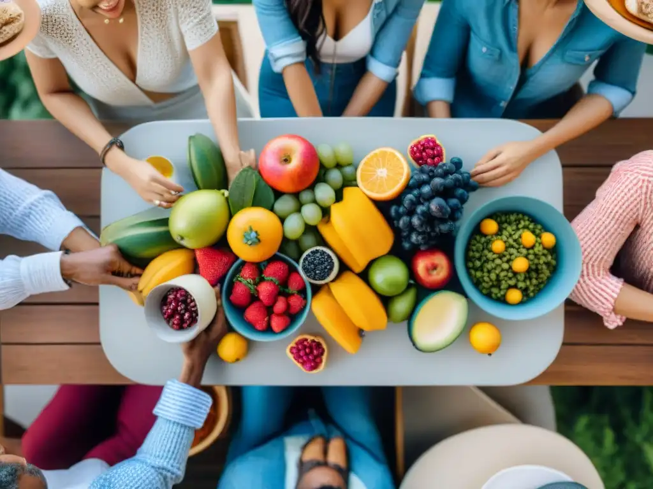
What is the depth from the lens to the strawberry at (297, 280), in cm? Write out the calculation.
Edge pixels: (294, 271), (294, 292)
Physical size across the line of sight ≈ 4.1 cm
Size in the image = 292 - 271 = 21 px
Focal length ≈ 460 px
Distance from the camera = focal length · physical size / size in the image = 460 · 4.1 / 21 = 89.8 cm
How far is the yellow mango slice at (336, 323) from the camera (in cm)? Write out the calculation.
Edge pixels: (315, 293), (357, 350)
Physical size across the line of sight ≈ 13.9 cm
Size in the image = √((357 - 315)² + (350 - 293)²) = 71 px
Distance from the camera = focal length · physical size / size in the image = 460 · 13.9 / 71 = 90.1 cm
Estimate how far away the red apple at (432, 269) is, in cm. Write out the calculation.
Edge pixels: (411, 268), (452, 268)
Physical size across the line of sight ≈ 8.1 cm
Size in the image = 452 - 411 = 41 px
Distance from the camera = focal length · physical size / size in the image = 460 · 8.1 / 41 = 90.9 cm
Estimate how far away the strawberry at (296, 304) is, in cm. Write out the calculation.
Edge pixels: (294, 293), (294, 314)
Physical size across the line of sight ≈ 4.1 cm
Size in the image = 314 - 293 = 21 px
Distance from the camera = focal length · physical size / size in the image = 460 · 4.1 / 21 = 89.8 cm
